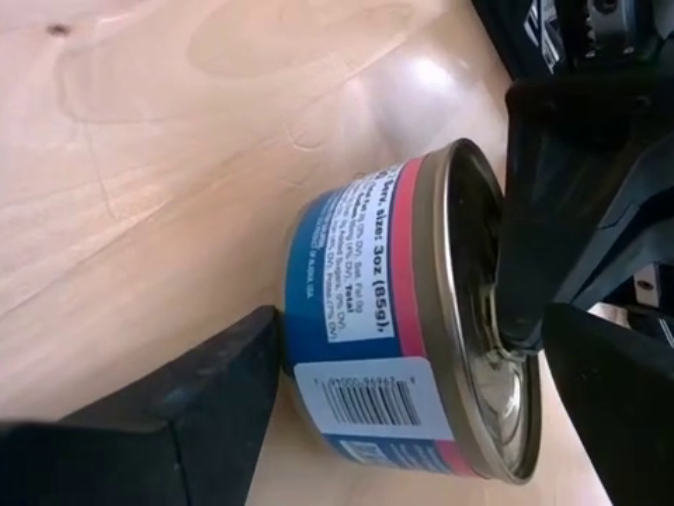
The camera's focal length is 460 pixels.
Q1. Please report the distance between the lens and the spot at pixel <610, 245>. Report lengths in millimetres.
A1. It's 117 millimetres away.

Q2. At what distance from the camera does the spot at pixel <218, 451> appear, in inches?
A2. Roughly 3.0 inches.

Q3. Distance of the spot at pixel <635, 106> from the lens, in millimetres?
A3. Estimated at 118 millimetres.

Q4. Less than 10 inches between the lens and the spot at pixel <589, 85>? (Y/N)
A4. Y

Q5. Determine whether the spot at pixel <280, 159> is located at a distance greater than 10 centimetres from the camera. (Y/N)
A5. Y

